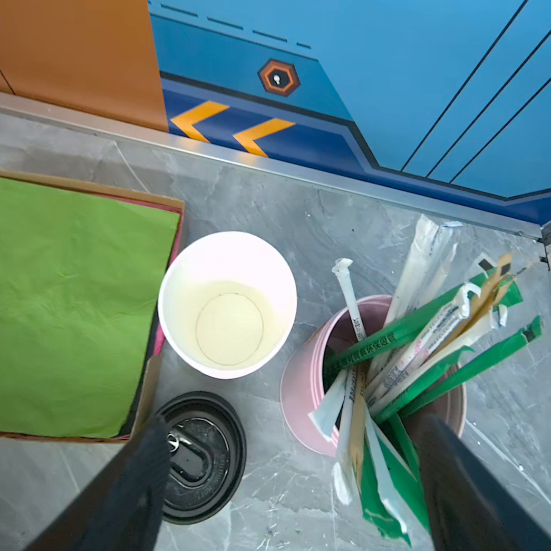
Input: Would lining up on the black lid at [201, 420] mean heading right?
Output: No.
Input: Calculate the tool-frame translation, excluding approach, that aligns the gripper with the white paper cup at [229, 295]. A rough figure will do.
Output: To center the white paper cup at [229, 295] on the tool axis, the gripper moves 64 millimeters left and 111 millimeters down.
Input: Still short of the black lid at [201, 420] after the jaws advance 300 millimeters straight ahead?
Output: No.
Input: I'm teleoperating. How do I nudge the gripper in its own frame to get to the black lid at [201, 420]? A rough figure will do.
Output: Measured from the fingertips in gripper coordinates, the black lid at [201, 420] lies 79 millimeters left, 175 millimeters down and 138 millimeters forward.
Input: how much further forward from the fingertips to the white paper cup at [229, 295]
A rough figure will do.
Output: To be level with the white paper cup at [229, 295], the gripper must still advance 214 millimeters.
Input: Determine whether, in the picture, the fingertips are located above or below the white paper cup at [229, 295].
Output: In the picture, the fingertips are below the white paper cup at [229, 295].
